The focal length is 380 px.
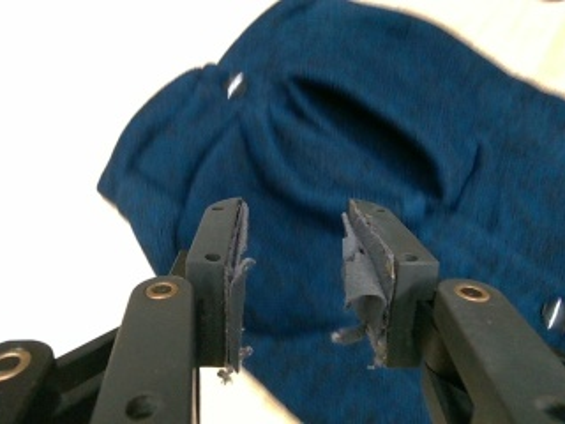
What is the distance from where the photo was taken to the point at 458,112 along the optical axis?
201 mm

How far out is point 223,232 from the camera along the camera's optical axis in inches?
3.45

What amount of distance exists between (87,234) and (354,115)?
0.456 ft

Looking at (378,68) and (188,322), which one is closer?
(188,322)

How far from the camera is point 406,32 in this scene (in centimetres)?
21.0

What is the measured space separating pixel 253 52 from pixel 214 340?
6.36 inches

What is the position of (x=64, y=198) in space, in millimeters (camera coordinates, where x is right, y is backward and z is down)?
(-107, -182, -7)

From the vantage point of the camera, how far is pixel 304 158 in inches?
6.83

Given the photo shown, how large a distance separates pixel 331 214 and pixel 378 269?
0.081m

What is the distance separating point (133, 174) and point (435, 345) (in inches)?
5.71

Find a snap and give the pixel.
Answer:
(557, 311)

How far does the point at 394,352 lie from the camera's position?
8.2 centimetres

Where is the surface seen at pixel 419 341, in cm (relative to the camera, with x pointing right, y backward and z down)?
(2.7, -7.8, 2.6)

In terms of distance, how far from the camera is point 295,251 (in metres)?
0.166

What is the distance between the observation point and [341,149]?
0.179 metres

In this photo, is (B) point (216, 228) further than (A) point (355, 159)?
No

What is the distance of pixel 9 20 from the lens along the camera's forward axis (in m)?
0.225
